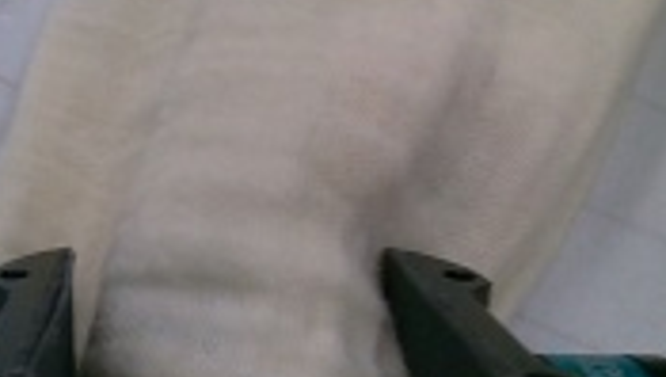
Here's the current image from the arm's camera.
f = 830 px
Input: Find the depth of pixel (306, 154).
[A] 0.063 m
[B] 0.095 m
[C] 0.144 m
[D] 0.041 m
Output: [B] 0.095 m
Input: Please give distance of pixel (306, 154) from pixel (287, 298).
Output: 0.017 m.
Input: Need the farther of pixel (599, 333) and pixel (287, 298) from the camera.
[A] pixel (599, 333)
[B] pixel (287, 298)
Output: [A] pixel (599, 333)
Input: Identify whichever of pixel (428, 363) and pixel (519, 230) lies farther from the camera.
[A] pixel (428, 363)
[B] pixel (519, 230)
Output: [B] pixel (519, 230)
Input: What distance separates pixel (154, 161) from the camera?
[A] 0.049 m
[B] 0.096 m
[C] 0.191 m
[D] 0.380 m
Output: [B] 0.096 m
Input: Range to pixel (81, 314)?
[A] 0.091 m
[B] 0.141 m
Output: [A] 0.091 m
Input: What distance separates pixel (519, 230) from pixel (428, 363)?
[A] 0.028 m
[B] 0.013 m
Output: [A] 0.028 m
